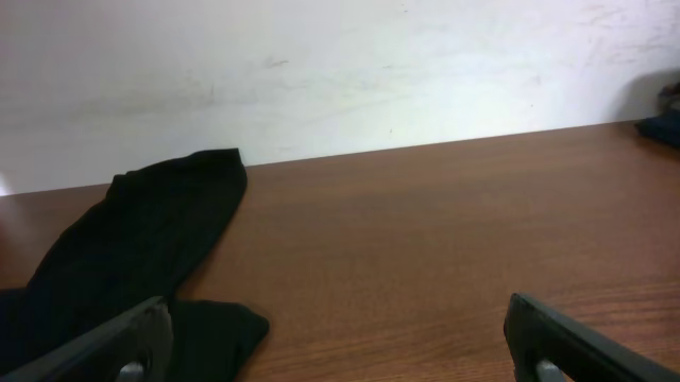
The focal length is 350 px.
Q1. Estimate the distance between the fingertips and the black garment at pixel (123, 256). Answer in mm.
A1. 389

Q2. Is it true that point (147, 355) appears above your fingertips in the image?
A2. no

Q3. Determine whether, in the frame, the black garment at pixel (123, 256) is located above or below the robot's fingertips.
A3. above

